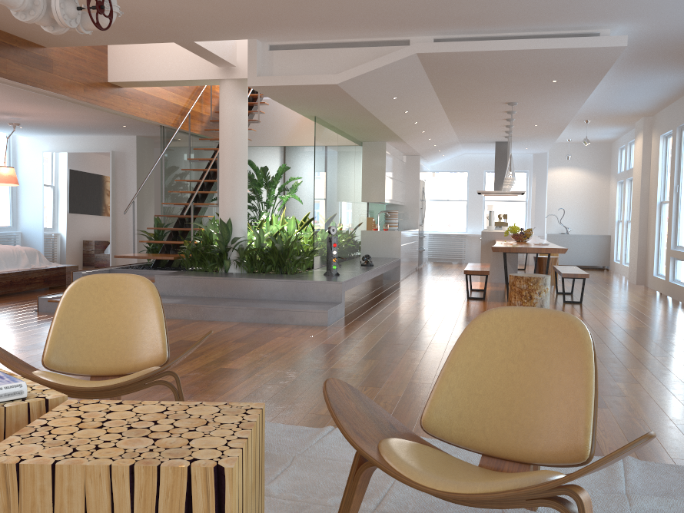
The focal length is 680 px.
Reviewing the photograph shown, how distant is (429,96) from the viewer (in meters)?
8.23

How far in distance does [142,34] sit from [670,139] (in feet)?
25.2

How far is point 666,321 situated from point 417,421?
4.68 meters

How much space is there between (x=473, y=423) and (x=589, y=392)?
1.26 ft

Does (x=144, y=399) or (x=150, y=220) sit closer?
(x=144, y=399)

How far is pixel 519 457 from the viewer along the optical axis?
2.10 m

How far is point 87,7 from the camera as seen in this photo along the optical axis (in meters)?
3.98

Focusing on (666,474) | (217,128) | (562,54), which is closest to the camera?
(666,474)

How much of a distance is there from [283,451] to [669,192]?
29.4ft

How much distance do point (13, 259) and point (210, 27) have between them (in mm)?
4665

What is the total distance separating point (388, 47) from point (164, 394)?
13.0 feet

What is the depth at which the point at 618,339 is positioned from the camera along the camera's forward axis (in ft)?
19.5

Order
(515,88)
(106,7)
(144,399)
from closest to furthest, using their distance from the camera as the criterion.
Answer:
1. (144,399)
2. (106,7)
3. (515,88)

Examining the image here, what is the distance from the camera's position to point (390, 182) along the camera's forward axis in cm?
1165

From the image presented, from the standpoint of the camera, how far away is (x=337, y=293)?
699cm

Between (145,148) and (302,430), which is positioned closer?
(302,430)

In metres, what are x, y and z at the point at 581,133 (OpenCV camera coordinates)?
(4.59, -2.37, 13.04)

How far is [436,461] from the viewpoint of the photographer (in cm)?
193

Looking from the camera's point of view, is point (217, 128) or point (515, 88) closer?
point (515, 88)

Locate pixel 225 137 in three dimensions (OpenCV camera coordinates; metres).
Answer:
(-1.33, -1.37, 7.84)

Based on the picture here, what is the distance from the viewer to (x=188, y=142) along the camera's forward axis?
413 inches

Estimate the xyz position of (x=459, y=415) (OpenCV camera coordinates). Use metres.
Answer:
(0.39, 0.52, 2.22)

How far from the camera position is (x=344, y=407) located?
202 cm
